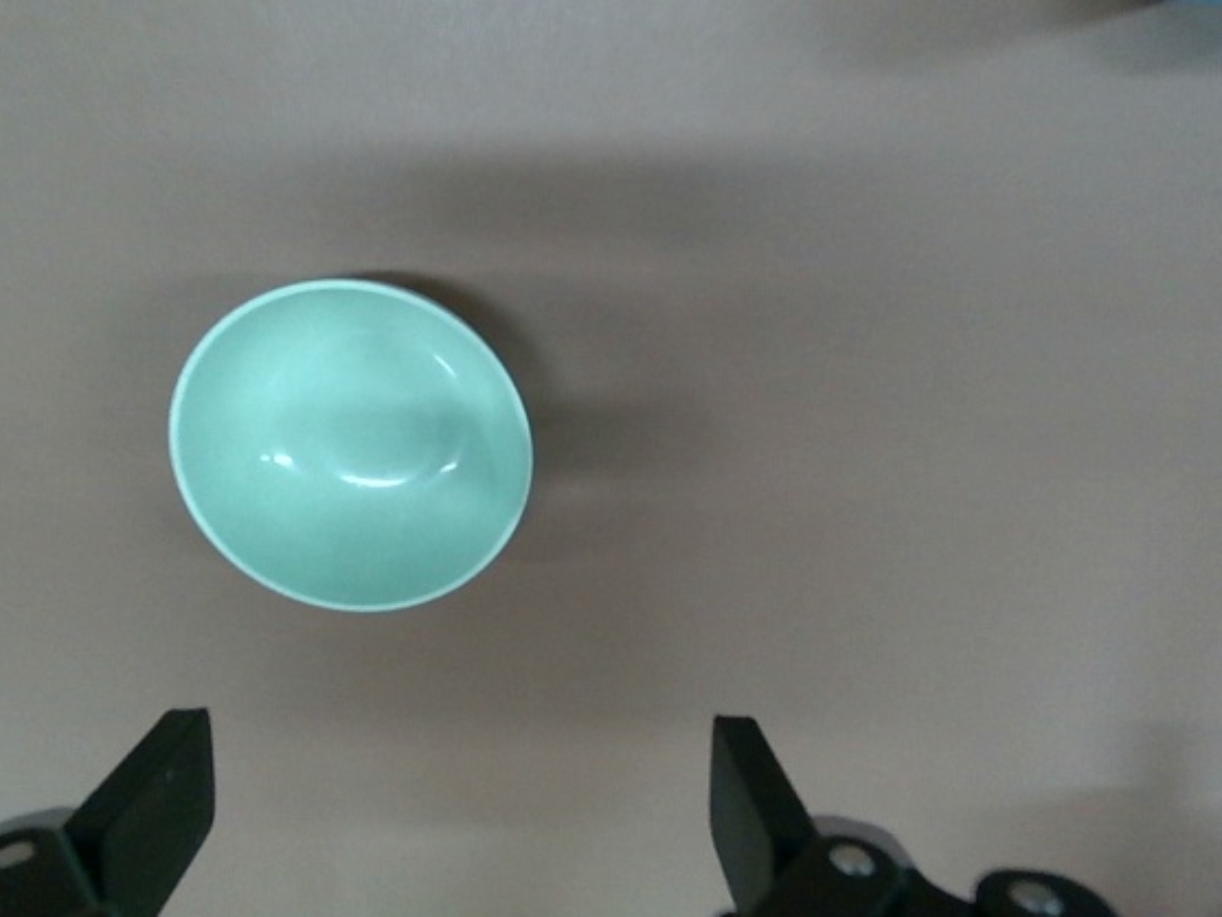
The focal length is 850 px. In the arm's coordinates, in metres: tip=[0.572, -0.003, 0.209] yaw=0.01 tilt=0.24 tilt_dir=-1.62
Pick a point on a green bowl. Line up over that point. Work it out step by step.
Green bowl: at (352, 448)
Going straight down, the gripper lands at: (499, 415)
Offset right in the image ~ -0.065 m
Offset up in the image ~ -0.024 m
Image right, in the arm's axes = (cos(yaw), sin(yaw)) = (cos(0.01), sin(0.01)) = (1.000, 0.010)
Image up, in the arm's axes = (-sin(yaw), cos(yaw)) = (-0.010, 1.000)
Move = offset right * image right + offset up * image up = -0.065 * (1.000, 0.010) + (-0.024) * (-0.010, 1.000) = (-0.065, -0.025) m
New position = tip + move = (0.572, -0.003) + (-0.065, -0.025) = (0.507, -0.028) m
Length of the move = sqrt((-0.065)**2 + (-0.025)**2) = 0.070 m
Already lined up (within 0.02 m)? 0.070 >= 0.02, so no
